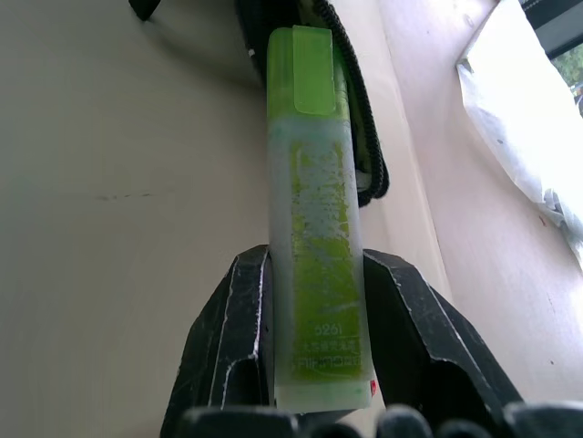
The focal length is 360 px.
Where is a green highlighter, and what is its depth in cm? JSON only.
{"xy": [322, 344], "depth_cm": 8.3}
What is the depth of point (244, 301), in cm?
7.1
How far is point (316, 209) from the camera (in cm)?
9.2
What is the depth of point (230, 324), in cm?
6.5
